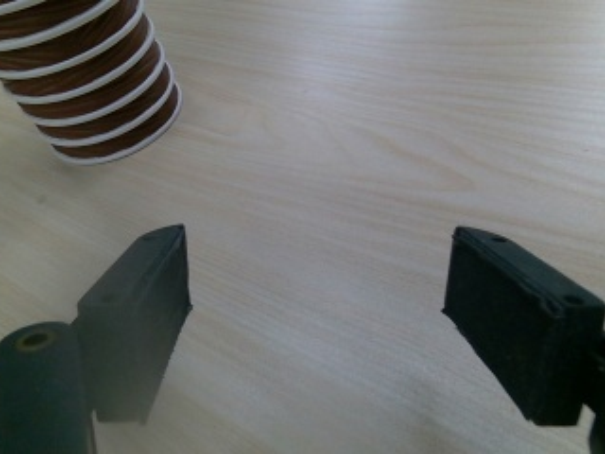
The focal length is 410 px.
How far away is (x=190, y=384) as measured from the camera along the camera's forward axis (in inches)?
5.82

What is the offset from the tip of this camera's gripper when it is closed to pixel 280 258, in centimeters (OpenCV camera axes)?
(-1.2, 0.7, 6.3)

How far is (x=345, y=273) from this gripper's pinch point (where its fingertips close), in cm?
5.8

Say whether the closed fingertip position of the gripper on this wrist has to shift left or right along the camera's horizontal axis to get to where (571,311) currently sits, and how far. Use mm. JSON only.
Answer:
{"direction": "right", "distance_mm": 40}

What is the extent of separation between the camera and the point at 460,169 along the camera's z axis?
19.2 centimetres

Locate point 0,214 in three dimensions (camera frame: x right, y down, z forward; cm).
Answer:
(-16.6, -0.7, 21.7)

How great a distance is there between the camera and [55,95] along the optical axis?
19.4cm

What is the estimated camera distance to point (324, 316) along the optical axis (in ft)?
0.52

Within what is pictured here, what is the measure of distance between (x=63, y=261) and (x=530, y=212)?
210 mm

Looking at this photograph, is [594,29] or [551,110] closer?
[551,110]

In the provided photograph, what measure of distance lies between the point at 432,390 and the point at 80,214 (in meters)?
0.18

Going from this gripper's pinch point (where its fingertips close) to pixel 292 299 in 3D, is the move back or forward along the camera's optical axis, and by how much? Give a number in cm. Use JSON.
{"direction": "forward", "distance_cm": 5.1}

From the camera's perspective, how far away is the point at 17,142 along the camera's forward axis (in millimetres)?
255

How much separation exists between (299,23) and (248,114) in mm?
101

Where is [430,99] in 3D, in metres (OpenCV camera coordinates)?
(0.068, -0.068, 0.224)

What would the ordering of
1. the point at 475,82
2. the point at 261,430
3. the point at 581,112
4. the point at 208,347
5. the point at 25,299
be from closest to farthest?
the point at 261,430, the point at 208,347, the point at 25,299, the point at 581,112, the point at 475,82

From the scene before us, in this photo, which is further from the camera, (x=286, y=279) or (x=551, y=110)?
(x=551, y=110)

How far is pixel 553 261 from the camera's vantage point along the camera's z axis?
6.26 inches

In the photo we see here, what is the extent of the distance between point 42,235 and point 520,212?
0.738 ft

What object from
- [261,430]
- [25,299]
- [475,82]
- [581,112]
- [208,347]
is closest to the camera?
[261,430]

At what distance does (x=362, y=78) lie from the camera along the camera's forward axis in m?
0.24

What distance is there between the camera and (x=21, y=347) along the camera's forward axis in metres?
0.06

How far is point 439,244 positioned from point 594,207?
0.06 metres

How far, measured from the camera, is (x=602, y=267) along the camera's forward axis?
15.5 centimetres

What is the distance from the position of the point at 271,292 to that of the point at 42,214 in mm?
138

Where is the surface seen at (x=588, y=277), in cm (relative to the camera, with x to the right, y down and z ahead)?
(10.4, 1.8, 15.4)

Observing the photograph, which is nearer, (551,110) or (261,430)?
(261,430)
